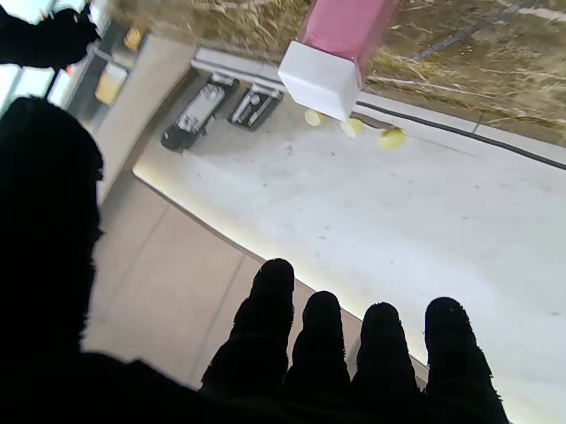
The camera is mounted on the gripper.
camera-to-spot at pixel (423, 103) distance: 51.2cm
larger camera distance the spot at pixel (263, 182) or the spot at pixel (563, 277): the spot at pixel (263, 182)
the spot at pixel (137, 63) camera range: 98.7cm
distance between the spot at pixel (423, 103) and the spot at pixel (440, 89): 6.8cm
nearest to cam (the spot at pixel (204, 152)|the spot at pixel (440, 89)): the spot at pixel (440, 89)
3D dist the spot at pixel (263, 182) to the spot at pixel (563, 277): 47.1cm
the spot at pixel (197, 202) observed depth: 67.2cm
